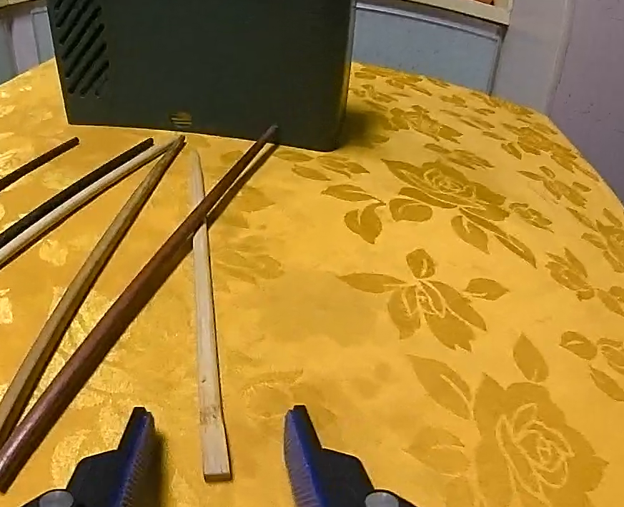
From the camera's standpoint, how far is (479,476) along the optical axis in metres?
0.12

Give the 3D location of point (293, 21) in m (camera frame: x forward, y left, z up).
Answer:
(0.233, 0.004, 0.136)

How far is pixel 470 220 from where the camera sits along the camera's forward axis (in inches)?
9.48

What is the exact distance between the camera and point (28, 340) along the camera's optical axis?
0.445ft

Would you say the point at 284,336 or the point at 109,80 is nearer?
the point at 284,336

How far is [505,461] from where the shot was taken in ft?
0.41

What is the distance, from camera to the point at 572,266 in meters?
0.23

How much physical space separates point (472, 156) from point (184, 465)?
0.29 meters

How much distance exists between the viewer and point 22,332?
0.14 metres

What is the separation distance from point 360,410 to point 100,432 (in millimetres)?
83

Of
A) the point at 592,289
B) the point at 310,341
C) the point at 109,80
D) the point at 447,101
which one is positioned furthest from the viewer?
the point at 447,101

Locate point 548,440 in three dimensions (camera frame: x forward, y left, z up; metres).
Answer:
(0.134, -0.091, -0.062)

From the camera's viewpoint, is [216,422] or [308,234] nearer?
[216,422]

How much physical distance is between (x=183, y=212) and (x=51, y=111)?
222 mm

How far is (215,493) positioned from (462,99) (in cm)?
46.5

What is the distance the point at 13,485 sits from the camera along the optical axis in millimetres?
93

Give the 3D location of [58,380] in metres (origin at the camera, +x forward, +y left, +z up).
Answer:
(0.120, 0.081, -0.040)

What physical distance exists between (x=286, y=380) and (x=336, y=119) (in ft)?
0.61

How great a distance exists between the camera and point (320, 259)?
0.19m

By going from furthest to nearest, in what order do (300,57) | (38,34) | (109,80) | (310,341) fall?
(38,34) → (109,80) → (300,57) → (310,341)

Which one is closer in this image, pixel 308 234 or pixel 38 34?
pixel 308 234

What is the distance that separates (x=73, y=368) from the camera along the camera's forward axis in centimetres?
12.5

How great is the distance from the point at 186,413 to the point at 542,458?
0.410 feet
